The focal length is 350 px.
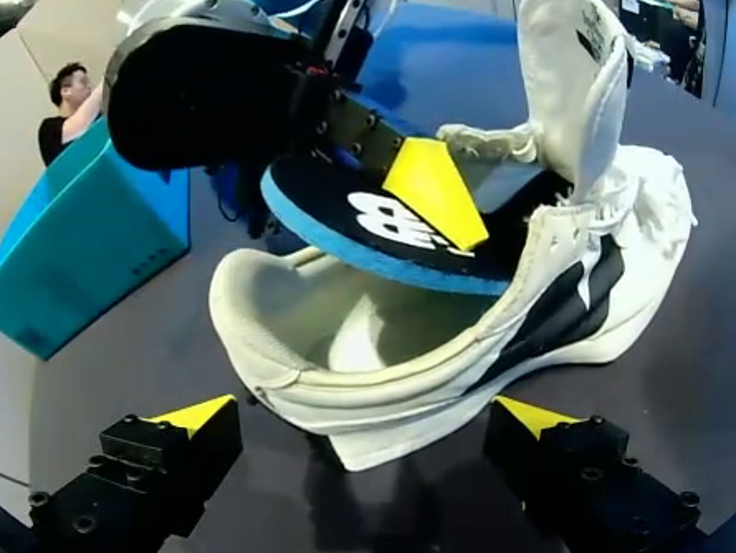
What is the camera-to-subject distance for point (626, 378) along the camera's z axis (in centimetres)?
15.2

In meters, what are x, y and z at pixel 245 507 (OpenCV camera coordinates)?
(-0.074, 0.141, 0.170)

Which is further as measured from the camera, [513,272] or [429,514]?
[429,514]

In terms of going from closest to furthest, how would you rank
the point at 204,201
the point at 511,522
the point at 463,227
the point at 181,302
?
the point at 463,227 < the point at 511,522 < the point at 181,302 < the point at 204,201

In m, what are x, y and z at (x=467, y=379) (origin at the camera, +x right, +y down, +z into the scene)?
(0.036, 0.038, 0.120)

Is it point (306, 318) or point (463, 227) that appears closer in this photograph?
point (463, 227)

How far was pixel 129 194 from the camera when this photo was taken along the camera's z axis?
0.26 meters

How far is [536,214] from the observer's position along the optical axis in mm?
94

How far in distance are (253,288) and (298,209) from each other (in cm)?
4.3

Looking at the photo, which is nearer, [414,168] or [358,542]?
[414,168]

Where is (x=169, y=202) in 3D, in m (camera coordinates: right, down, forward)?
(-0.214, -0.079, 0.328)

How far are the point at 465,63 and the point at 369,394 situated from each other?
0.47m

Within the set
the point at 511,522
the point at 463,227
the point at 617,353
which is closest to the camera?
the point at 463,227

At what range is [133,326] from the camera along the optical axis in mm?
293

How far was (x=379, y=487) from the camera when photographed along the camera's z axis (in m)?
0.16

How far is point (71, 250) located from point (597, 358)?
437mm

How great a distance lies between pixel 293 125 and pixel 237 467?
0.654ft

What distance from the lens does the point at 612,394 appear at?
0.15 metres

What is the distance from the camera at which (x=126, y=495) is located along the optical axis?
44 millimetres

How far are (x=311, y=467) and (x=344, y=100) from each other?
0.616 ft

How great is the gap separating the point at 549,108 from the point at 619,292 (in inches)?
3.59

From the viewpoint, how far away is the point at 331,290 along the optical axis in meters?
0.15

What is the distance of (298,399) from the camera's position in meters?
0.11
